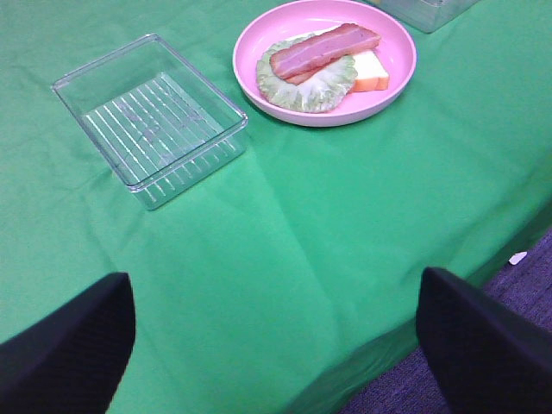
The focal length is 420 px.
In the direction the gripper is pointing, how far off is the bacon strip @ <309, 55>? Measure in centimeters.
40.6

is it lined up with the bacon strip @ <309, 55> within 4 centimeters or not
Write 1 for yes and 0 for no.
0

